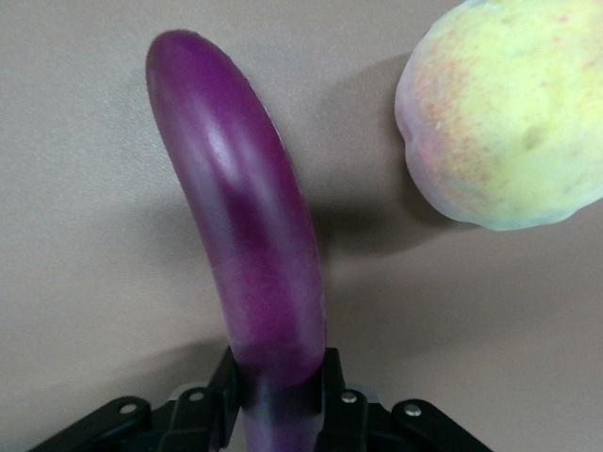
distance from the eggplant near (246, 217) to the surface at (134, 247) is roughly 2.7 inches
distance from the surface at (531, 225) to the surface at (54, 342) is roughly 7.5 inches
Relative to the camera, the surface at (531, 225) sits at a depth of 4.7 inches.
Out of the eggplant near (246, 217) and the surface at (129, 239), closest to the camera is the eggplant near (246, 217).
In this image, the depth of the surface at (113, 350) is roughly 6.2 inches.
Seen from the camera, the surface at (54, 342) lies at a depth of 6.1 inches.
